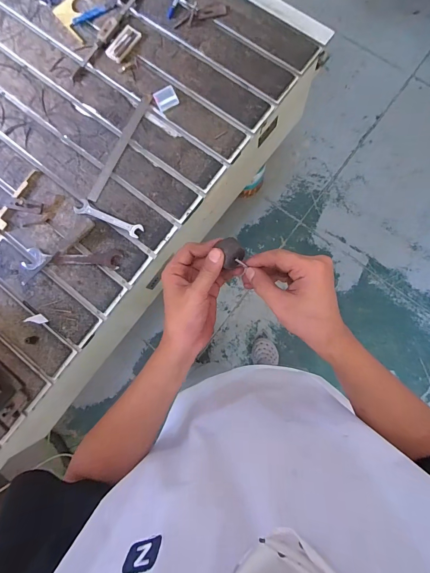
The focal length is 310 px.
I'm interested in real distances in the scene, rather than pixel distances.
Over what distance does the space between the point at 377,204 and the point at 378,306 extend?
49.1cm

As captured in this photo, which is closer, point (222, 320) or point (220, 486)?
point (220, 486)

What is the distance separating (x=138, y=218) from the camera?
799mm

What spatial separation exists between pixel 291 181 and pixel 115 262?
1099 mm

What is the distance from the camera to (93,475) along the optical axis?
376 mm

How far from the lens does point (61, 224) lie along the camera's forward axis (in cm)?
81.9

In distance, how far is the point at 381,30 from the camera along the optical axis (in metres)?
1.65

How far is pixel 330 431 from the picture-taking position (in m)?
0.34

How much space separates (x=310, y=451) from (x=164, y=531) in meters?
0.15

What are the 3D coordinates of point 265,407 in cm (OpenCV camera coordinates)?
(6.3, 15.1, 39.1)

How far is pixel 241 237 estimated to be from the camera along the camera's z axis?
153.0cm

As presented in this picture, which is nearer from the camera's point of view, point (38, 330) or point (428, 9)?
point (38, 330)

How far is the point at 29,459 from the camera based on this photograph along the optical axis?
3.764 ft

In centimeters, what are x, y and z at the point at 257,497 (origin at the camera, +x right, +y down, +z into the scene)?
(3.6, 17.8, 26.5)

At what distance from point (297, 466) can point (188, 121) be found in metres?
0.82

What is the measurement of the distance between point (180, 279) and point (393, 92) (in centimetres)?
176.6

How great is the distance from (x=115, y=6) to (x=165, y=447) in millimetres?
1113

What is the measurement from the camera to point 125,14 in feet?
2.85

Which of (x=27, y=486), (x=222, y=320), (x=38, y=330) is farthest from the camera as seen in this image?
(x=222, y=320)

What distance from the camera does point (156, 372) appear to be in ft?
1.21

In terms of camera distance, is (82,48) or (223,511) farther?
(82,48)

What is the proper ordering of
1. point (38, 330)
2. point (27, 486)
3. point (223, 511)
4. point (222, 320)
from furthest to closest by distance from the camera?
point (222, 320) → point (38, 330) → point (27, 486) → point (223, 511)

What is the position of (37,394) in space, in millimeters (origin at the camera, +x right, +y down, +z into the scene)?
(-441, 269, 779)
